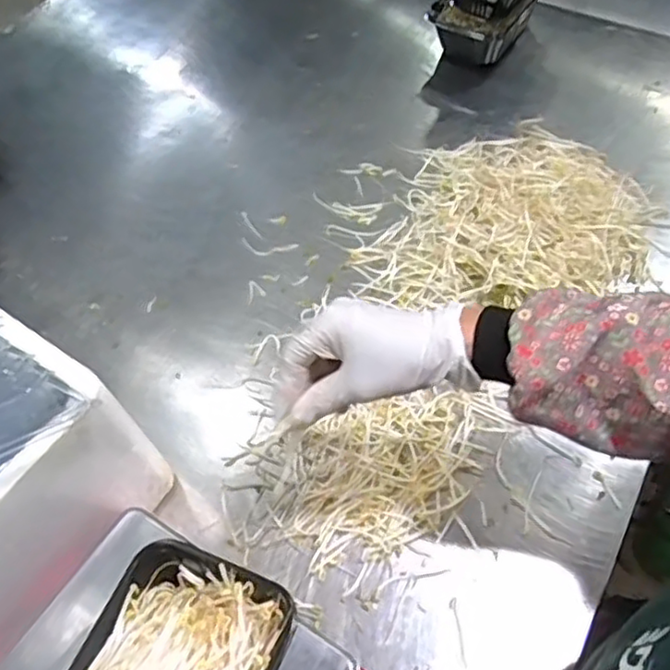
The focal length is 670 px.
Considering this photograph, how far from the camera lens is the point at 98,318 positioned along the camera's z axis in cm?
78.3

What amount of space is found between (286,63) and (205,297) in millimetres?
425

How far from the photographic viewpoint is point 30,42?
1.08 m

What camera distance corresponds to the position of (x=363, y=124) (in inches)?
36.94

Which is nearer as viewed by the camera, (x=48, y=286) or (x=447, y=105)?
(x=48, y=286)

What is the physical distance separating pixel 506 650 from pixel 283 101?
742 millimetres

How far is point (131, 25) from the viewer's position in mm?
1143

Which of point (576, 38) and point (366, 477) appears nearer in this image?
point (366, 477)

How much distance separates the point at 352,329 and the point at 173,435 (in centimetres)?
35.9

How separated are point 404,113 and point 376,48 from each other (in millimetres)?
142

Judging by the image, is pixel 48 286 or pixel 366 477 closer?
pixel 366 477

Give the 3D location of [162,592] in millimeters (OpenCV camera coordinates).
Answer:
(-116, 174, 470)

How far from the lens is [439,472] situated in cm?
64.4

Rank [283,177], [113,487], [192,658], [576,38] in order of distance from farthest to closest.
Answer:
[576,38] > [283,177] > [113,487] > [192,658]

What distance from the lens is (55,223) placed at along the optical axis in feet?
2.91

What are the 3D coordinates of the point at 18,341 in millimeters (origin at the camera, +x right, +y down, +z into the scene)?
(-243, 5, 532)

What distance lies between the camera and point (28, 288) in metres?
0.82

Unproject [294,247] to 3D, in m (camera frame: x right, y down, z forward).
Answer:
(-0.048, -0.106, 0.818)

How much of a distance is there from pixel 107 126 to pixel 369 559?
2.318 feet

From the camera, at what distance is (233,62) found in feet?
3.39

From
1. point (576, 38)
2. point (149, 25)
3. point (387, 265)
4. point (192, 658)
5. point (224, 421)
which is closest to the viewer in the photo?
point (192, 658)

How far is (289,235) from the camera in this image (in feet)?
2.72

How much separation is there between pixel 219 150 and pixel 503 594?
2.160 feet
